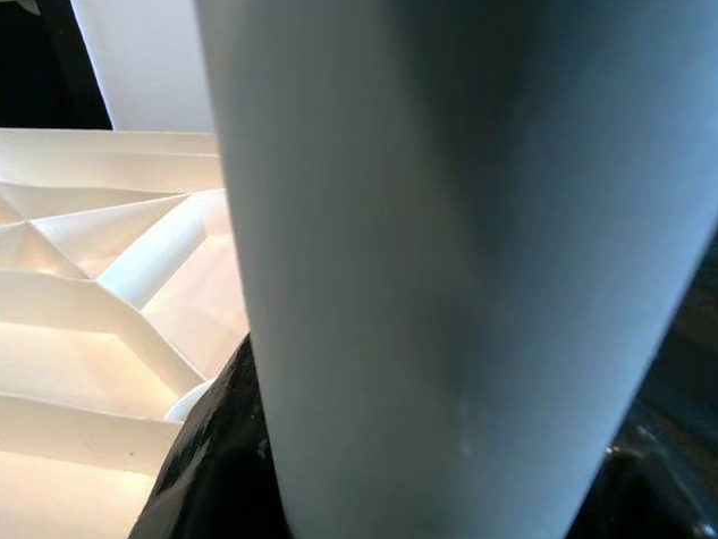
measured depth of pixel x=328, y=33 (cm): 4
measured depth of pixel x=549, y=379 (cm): 6
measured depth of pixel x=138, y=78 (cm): 44
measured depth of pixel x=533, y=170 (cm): 4
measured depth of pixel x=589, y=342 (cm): 5
